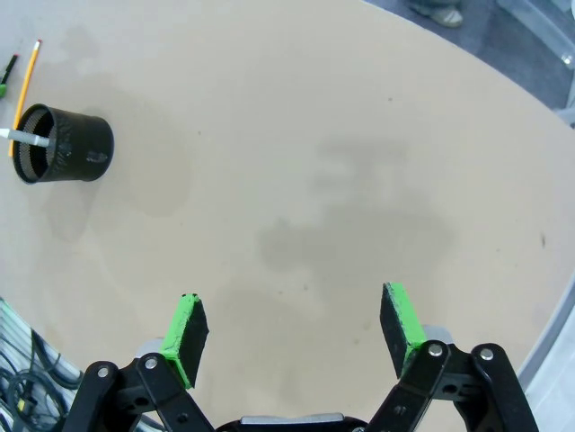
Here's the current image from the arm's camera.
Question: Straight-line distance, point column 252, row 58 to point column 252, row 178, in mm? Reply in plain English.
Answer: Straight-line distance, point column 252, row 58 to point column 252, row 178: 129 mm.

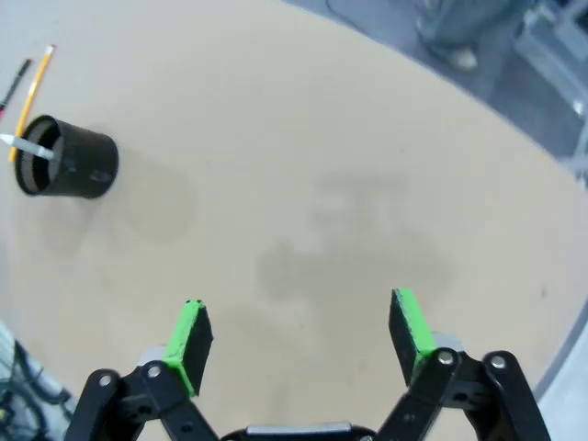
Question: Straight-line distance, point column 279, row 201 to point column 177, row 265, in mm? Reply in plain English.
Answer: Straight-line distance, point column 279, row 201 to point column 177, row 265: 129 mm.

